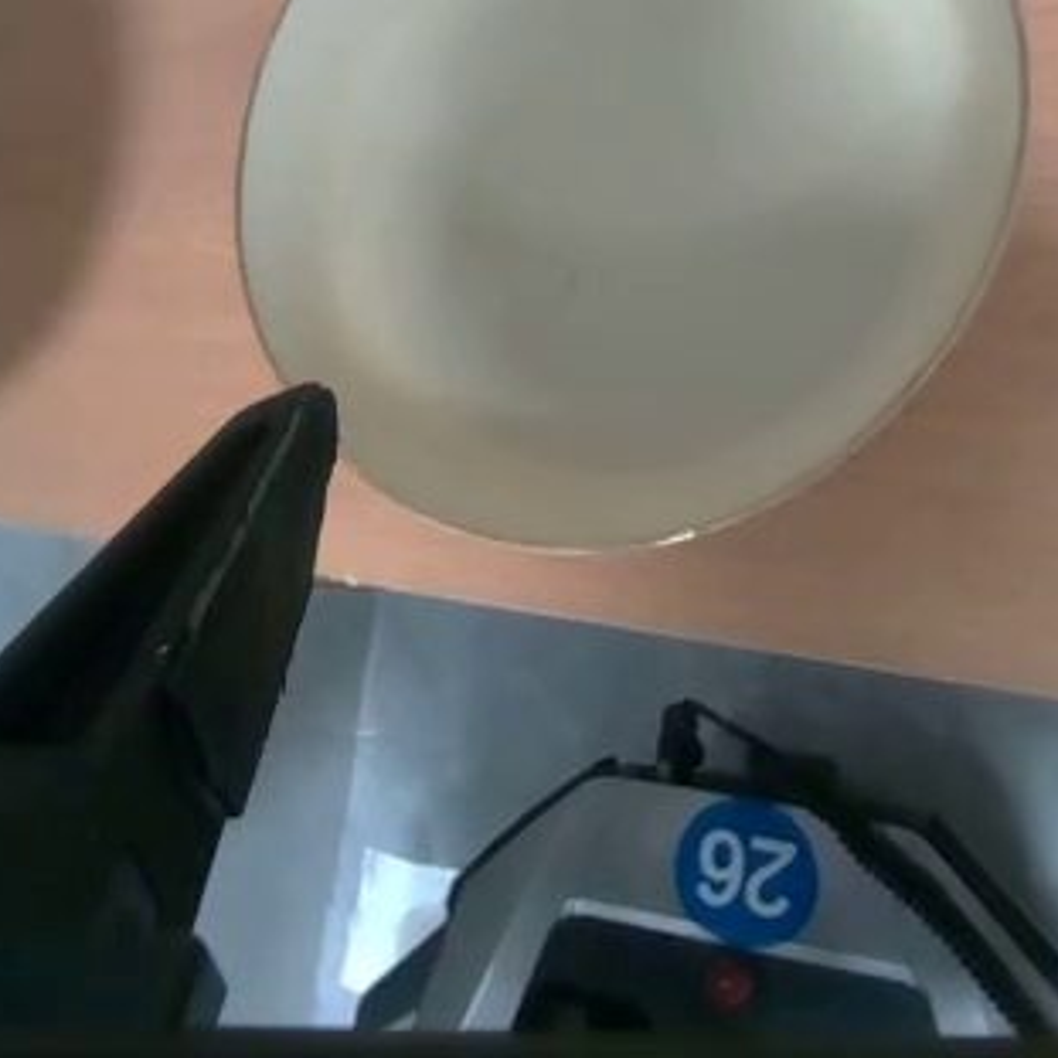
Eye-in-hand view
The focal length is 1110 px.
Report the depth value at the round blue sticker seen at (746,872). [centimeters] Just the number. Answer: 76.5
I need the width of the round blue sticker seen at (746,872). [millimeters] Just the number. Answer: 100
